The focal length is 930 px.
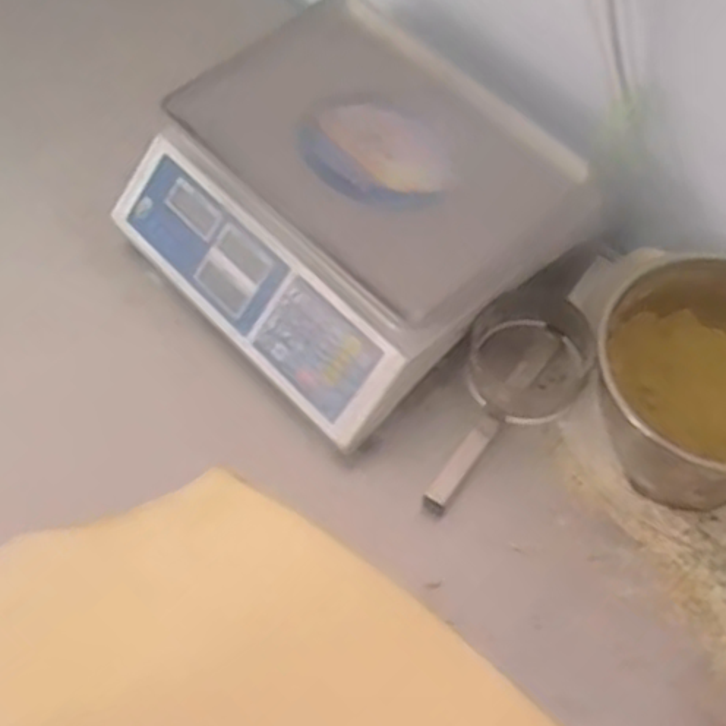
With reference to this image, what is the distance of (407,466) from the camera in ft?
2.607

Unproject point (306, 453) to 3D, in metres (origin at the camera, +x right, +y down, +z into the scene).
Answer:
(-0.049, 0.079, 0.819)

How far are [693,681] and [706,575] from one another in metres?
0.083

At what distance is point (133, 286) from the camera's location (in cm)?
92.4

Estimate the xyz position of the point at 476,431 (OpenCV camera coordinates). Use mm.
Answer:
(98, 58, 787)

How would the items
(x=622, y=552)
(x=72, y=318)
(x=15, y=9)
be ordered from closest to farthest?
(x=622, y=552)
(x=72, y=318)
(x=15, y=9)

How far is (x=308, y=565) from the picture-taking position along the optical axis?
0.762 meters

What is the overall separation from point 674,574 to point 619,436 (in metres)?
0.118

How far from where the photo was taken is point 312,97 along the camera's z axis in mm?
851

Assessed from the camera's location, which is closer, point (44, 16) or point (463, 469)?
point (463, 469)

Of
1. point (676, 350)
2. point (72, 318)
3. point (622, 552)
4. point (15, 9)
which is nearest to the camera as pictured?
point (622, 552)

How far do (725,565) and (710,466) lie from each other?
92mm

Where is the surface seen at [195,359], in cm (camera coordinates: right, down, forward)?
(-15.7, -0.3, 88.2)

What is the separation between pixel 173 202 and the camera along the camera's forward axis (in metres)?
0.863

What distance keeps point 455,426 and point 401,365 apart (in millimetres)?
82

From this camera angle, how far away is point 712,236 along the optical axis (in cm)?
79.9

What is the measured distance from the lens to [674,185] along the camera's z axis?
796 millimetres

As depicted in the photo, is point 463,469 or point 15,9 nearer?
point 463,469

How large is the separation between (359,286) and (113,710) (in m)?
0.381

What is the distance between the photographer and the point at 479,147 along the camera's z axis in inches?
32.18

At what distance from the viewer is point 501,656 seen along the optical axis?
721mm

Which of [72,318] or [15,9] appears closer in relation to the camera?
[72,318]

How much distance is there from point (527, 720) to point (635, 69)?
1.721ft
